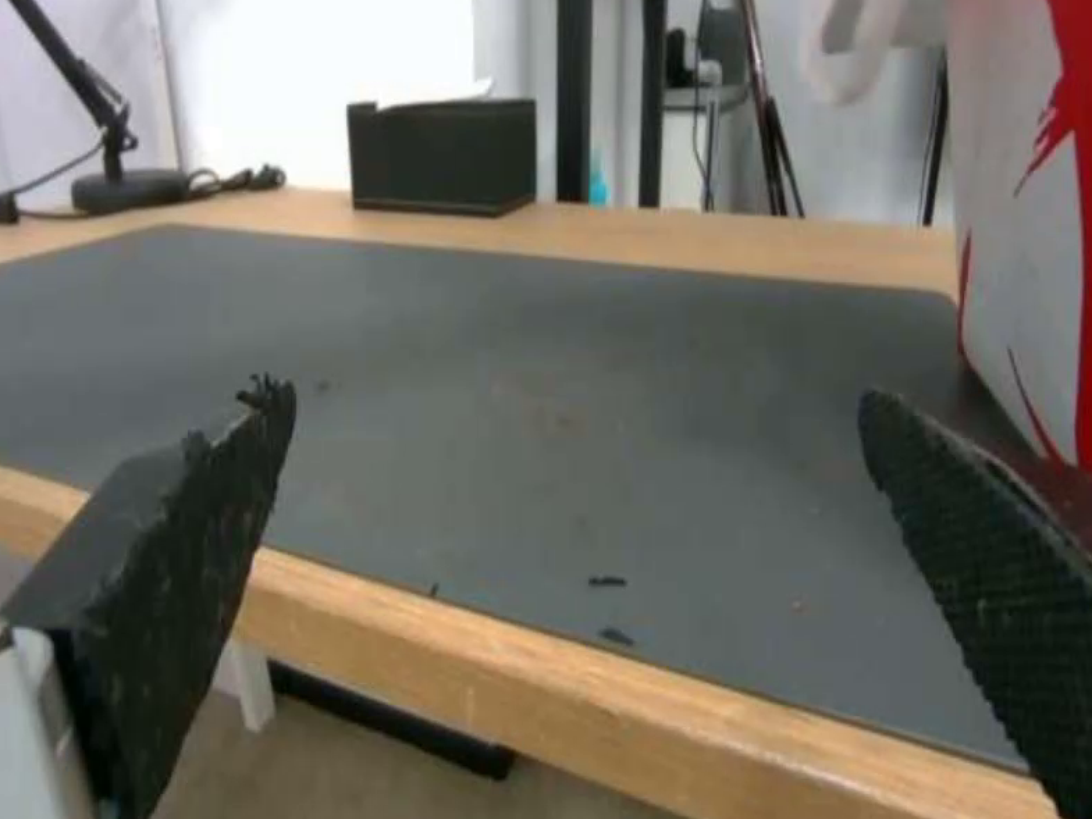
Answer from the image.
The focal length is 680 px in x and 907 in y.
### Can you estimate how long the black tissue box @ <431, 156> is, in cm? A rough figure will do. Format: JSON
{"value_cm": 23}

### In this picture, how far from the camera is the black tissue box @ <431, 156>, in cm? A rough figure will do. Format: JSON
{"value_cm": 78}

